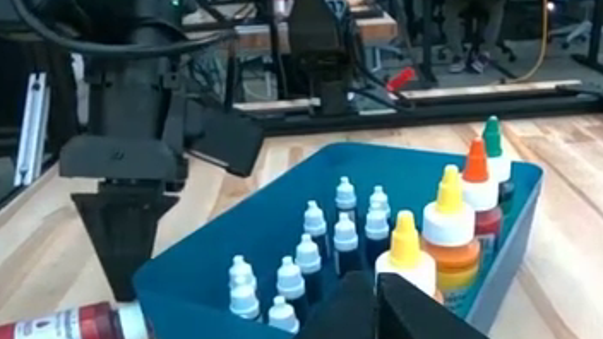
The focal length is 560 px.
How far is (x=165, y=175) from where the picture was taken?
0.294 meters

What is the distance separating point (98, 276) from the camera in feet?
1.458

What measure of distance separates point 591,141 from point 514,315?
0.365 m

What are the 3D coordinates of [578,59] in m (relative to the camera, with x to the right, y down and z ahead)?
(1.844, -0.734, 3.673)

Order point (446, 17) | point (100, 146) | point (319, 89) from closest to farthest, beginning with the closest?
point (100, 146), point (319, 89), point (446, 17)

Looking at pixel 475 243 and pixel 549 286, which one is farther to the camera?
pixel 549 286

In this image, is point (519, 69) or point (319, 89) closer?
point (319, 89)

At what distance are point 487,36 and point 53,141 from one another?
328.8cm

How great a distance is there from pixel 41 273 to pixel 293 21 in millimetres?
395

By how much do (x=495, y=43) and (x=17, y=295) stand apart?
3574mm

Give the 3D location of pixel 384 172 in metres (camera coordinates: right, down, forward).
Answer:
(0.071, 0.003, 0.473)

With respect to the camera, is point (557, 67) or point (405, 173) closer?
point (405, 173)

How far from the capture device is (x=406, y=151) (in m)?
0.451

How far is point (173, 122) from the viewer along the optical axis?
34.2 cm

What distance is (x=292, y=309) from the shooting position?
318mm

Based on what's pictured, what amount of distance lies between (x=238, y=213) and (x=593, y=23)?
12.368ft

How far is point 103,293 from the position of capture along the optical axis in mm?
419

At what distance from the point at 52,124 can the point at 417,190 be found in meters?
0.491

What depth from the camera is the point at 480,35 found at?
3.538 metres

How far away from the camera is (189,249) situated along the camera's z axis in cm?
35.6

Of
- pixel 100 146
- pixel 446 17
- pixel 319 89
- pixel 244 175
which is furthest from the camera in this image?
pixel 446 17

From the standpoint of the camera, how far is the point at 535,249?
426 millimetres

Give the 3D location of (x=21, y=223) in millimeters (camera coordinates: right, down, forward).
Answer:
(-271, 53, 552)
